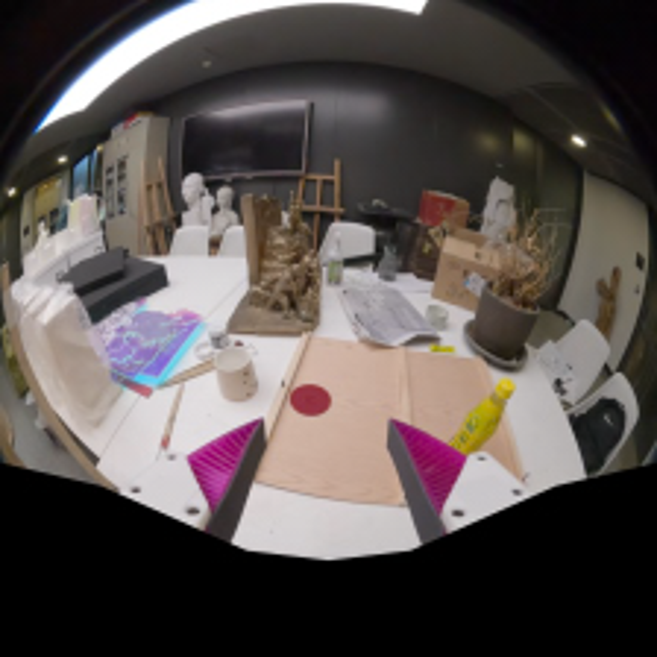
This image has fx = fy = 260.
pixel of the cluttered counter = (294, 523)
the yellow bottle at pixel (488, 417) range from camera (millimeters) = 325
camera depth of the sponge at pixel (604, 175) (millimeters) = Not in this picture.
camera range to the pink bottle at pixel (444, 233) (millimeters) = No pink bottle in view.
